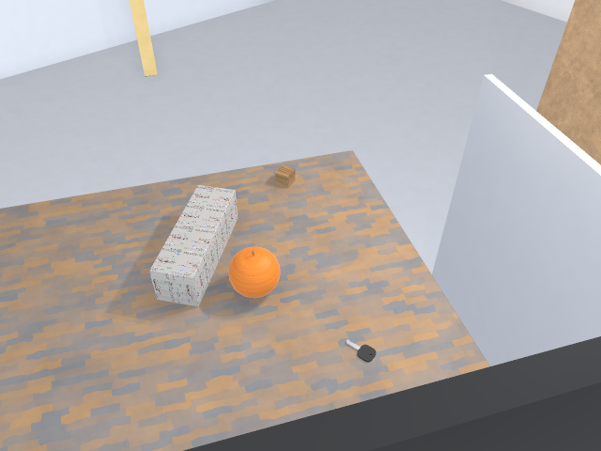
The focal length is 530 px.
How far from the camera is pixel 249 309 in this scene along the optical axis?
2.750 ft

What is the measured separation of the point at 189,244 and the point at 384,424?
66.9 centimetres

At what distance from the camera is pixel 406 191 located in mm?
2346

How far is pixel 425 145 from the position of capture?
261.3 centimetres

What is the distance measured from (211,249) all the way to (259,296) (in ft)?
0.37

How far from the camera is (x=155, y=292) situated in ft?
2.75

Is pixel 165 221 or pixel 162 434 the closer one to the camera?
pixel 162 434

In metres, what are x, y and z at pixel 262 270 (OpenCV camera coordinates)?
(-0.058, 0.068, 0.809)

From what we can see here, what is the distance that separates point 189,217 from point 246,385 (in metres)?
0.30

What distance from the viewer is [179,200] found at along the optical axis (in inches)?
40.69

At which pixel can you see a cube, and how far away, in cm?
(285, 176), 104.7 cm

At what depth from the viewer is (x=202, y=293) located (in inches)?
33.43

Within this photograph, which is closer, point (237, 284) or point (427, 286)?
point (237, 284)

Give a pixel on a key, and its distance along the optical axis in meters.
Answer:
(363, 351), 0.778 meters

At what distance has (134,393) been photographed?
0.73 meters

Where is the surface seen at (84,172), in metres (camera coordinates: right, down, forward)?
(-0.985, -0.242, 2.428)

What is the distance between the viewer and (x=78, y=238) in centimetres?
95.4

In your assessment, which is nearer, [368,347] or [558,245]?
[368,347]

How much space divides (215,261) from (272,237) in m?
0.12

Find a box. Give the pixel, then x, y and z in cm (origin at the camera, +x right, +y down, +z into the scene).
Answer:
(194, 246), at (-16.8, 3.4, 84.3)
